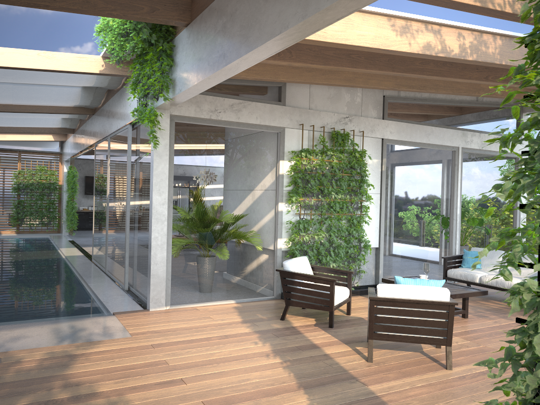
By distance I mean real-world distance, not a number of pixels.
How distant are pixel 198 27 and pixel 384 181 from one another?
4.61 m

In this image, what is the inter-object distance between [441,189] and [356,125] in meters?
2.38

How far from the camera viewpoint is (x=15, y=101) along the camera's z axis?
31.4ft

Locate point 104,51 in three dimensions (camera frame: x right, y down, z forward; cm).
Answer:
(-244, -222, 688)

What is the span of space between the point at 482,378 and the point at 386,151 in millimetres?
4757

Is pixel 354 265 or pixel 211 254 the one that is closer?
pixel 211 254

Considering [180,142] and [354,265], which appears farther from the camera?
[354,265]

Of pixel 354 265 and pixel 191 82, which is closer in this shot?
pixel 191 82

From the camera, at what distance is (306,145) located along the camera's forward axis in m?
7.43

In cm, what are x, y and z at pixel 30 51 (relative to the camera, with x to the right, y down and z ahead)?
(-341, -214, 665)

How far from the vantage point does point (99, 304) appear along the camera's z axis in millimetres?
6917

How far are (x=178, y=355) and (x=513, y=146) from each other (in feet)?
12.1

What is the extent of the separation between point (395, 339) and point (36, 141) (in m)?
16.9

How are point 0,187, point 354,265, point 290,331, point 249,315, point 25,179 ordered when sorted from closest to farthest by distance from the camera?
point 290,331
point 249,315
point 354,265
point 25,179
point 0,187

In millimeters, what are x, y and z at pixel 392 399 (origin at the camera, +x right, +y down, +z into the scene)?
(960, 1547, 3662)

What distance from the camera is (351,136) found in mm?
7866

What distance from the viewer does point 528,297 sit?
67.7 inches

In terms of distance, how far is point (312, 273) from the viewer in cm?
649

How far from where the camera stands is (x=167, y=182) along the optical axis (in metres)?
6.33

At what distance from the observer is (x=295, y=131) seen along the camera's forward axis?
7.33 m

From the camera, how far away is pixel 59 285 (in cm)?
829

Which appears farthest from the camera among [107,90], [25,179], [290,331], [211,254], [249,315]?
[25,179]

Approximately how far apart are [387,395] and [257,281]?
354cm
